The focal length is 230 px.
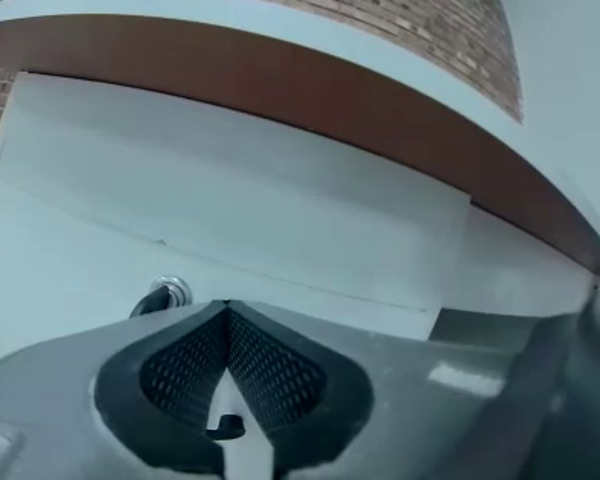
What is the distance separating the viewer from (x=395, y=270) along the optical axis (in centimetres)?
13.9

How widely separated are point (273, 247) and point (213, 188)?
1.67 inches

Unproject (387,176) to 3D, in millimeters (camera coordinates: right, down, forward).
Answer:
(50, -34, 128)

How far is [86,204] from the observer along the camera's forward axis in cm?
8.8

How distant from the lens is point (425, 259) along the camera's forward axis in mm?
144

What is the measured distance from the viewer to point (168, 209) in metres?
0.101

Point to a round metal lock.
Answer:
(162, 294)

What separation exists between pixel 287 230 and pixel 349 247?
3.5 cm

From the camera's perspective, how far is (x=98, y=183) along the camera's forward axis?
88 mm

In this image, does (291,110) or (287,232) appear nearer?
(291,110)

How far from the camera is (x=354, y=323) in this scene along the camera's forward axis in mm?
138

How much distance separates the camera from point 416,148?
0.327ft

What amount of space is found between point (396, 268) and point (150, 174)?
146mm

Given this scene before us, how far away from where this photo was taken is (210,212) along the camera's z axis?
0.350 feet

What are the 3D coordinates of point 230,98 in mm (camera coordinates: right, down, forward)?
(-28, -62, 86)

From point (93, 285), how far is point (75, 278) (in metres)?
0.013
